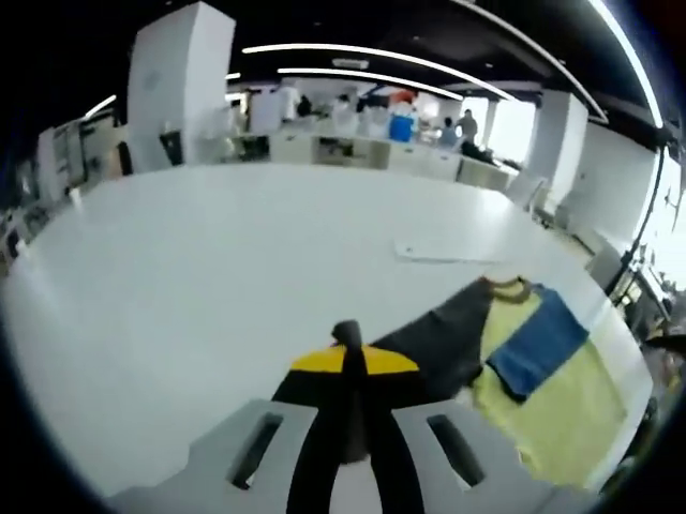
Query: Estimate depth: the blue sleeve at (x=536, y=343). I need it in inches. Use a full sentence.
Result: Measured from the camera, the blue sleeve at (x=536, y=343) is 9.8 inches away.
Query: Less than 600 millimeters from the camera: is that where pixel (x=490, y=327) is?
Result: yes
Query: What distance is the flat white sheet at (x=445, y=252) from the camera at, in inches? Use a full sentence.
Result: From the viewpoint of this photo, the flat white sheet at (x=445, y=252) is 17.3 inches away.
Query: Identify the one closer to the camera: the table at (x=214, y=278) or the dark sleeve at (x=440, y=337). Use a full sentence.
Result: Looking at the table at (x=214, y=278) and the dark sleeve at (x=440, y=337), what sits nearer the lens is the dark sleeve.
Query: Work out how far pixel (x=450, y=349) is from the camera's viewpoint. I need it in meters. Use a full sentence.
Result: The z-distance from the camera to pixel (x=450, y=349) is 0.246 meters.
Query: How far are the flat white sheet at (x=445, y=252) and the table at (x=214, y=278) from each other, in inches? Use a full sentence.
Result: Between the flat white sheet at (x=445, y=252) and the table at (x=214, y=278), the distance is 16.7 inches.
